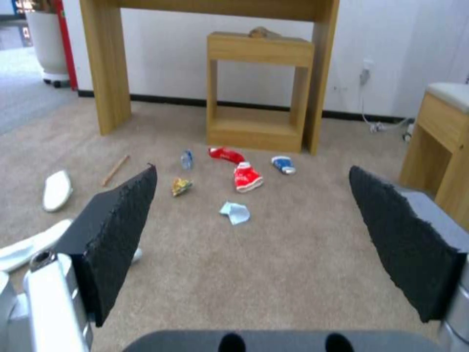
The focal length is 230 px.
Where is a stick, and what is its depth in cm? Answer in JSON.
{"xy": [126, 158], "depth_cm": 126.8}
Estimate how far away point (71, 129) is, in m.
1.523
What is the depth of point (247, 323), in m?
0.639
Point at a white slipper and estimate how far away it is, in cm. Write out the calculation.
Location: (57, 189)
Opposite edges: (44, 190), (72, 190)
Apparent size = 72 - 44 = 28 px
Actual size ≈ 11.8 cm
Distance = focal length · actual size / apparent size = 230 · 11.8 / 28 = 96.9 cm
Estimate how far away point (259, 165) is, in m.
1.300
